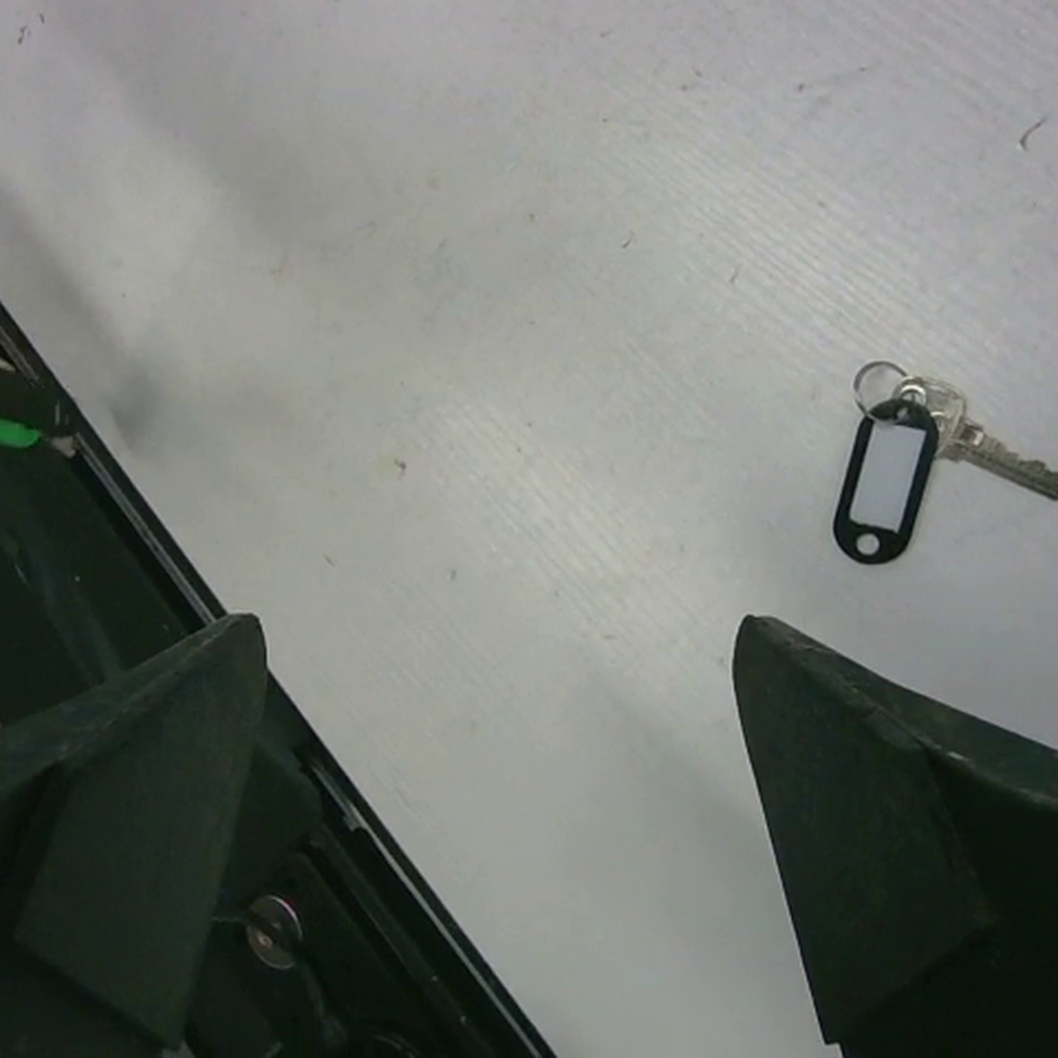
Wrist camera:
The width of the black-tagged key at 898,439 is 21mm.
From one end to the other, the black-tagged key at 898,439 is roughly 49mm.
